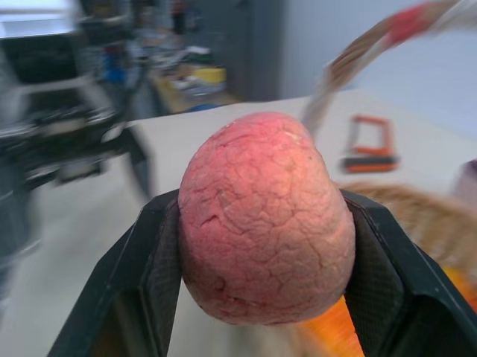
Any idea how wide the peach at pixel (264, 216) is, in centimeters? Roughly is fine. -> 4 centimeters
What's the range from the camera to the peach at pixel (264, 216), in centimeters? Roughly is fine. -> 7 centimeters
